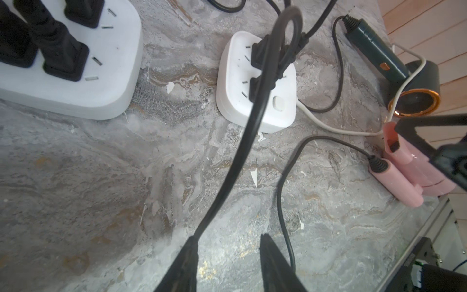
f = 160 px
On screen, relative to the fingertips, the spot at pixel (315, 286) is lower.
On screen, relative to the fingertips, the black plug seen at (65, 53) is higher.
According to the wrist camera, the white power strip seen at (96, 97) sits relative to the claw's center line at 67 mm up.
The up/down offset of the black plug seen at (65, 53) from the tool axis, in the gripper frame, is 92 mm up.
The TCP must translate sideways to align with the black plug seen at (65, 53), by 99 mm left.
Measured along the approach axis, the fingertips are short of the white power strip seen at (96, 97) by 53 mm.
